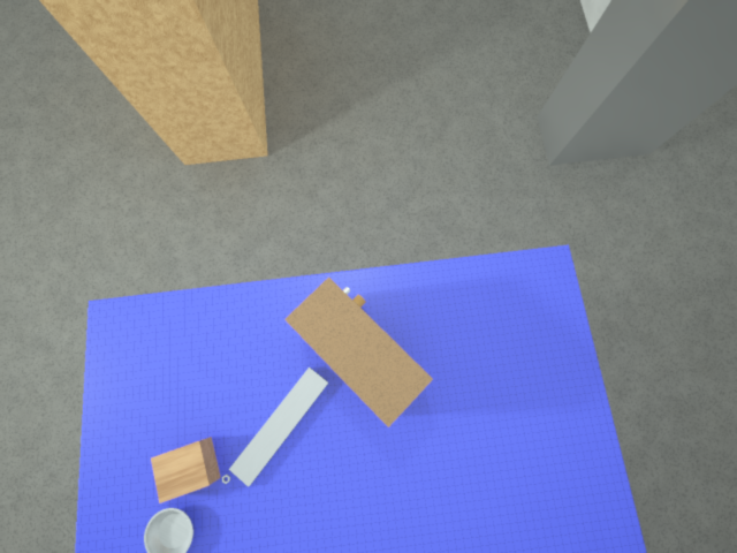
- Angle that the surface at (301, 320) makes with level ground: 0 degrees
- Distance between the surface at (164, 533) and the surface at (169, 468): 0.10 m
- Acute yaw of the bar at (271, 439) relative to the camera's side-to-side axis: 52 degrees
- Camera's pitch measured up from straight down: 14 degrees
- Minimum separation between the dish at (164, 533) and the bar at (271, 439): 0.07 m
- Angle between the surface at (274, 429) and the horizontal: 0 degrees
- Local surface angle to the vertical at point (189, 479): 90 degrees
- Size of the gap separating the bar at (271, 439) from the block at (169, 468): 0.02 m
